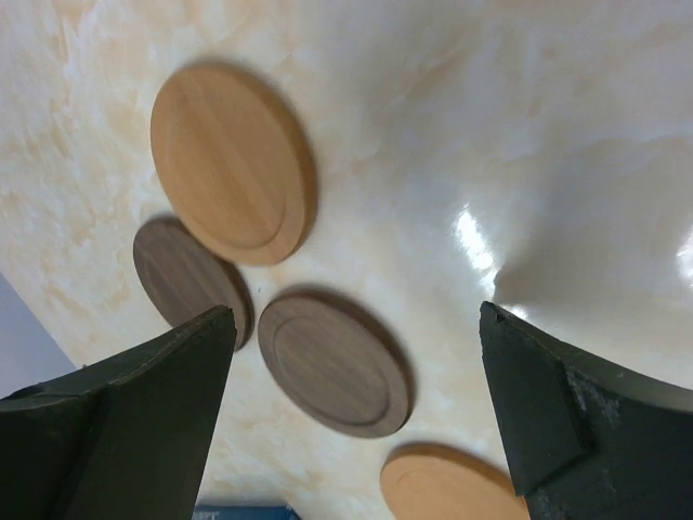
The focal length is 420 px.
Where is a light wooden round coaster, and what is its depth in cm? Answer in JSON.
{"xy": [230, 146], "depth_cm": 17.5}
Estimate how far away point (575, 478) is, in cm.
8.2
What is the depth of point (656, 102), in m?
0.10
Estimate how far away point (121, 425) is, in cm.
8.0
